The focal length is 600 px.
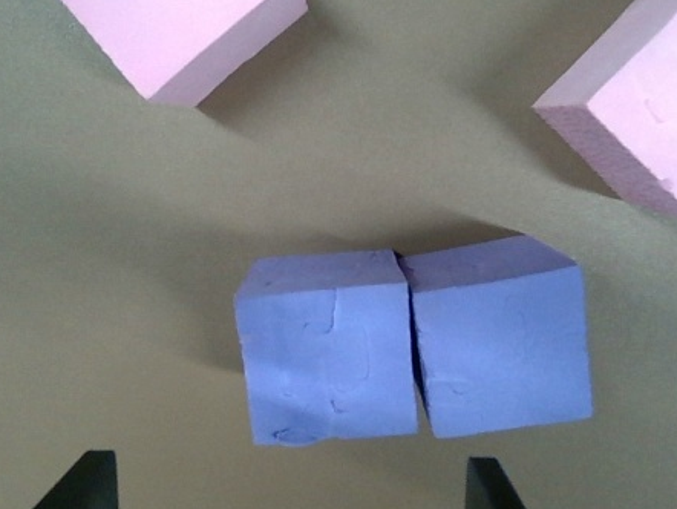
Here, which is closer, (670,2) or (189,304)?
(670,2)

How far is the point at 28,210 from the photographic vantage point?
0.26 m

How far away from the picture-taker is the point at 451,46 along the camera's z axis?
0.814 ft

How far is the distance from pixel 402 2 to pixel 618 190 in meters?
0.12

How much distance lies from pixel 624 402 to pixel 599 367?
2.3cm

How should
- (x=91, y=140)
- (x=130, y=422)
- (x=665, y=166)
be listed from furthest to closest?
1. (x=130, y=422)
2. (x=91, y=140)
3. (x=665, y=166)

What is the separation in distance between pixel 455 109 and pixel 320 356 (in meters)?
0.12

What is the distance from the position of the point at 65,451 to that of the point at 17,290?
84mm

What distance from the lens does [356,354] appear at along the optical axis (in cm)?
21.5

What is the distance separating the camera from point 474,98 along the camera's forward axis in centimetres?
25.3

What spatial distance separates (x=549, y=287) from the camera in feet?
0.69

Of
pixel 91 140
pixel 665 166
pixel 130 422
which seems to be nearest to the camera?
pixel 665 166

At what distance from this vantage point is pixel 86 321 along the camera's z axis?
0.902 feet

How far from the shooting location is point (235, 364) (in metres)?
0.28

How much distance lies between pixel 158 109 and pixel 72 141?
0.04 m

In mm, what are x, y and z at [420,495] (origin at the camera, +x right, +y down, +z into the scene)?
(41, 120, 294)

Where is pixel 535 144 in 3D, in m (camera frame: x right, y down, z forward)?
(0.085, -0.047, 0.257)

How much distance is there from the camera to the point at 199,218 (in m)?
0.26

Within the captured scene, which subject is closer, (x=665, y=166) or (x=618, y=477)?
(x=665, y=166)

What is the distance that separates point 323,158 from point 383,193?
30 millimetres

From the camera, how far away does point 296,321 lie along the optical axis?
212 millimetres

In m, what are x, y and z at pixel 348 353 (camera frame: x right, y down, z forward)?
(0.003, 0.036, 0.214)

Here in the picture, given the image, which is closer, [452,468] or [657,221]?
[657,221]
